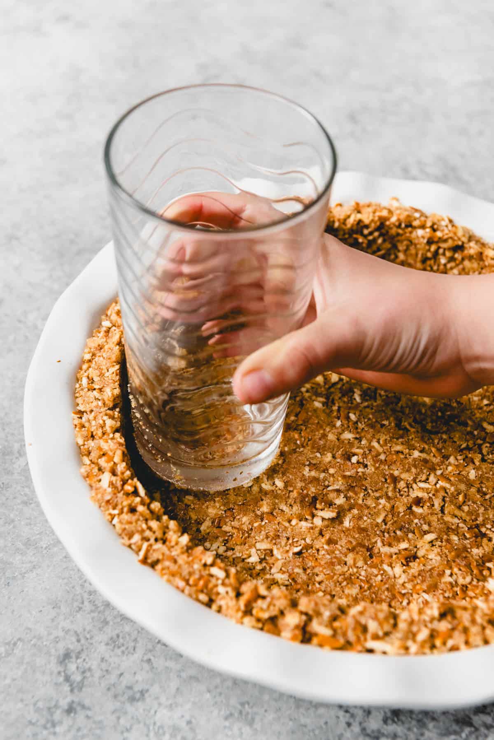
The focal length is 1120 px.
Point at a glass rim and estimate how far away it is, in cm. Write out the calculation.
Pixel: (224, 231)
Edge pixels: (103, 157), (335, 173)
Apparent span = √((335 − 103)² + (173 − 157)²) = 233 px
Real span ≈ 7.3 cm
Distance from the camera = focal length × real span ÷ apparent span = 1120 × 7.3 ÷ 233 = 35.1 cm
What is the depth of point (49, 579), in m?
0.460
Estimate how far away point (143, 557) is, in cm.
39.0
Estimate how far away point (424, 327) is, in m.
0.450
